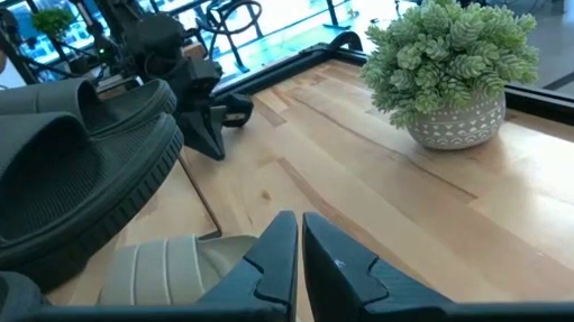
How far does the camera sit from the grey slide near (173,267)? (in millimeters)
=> 276 millimeters
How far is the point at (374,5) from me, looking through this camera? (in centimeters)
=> 426.4 centimeters
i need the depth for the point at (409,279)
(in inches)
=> 2.7 inches
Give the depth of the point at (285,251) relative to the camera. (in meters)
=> 0.076 meters
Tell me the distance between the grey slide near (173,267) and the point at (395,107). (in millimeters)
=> 241 millimeters
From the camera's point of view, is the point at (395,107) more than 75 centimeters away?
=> Nope
